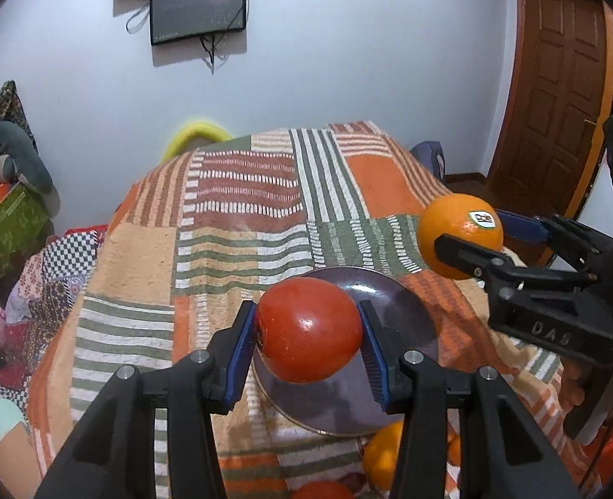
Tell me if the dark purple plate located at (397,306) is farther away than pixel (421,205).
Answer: Nope
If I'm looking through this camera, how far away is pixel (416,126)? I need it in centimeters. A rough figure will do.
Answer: 134
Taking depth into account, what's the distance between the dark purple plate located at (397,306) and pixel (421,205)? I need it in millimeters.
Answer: 238
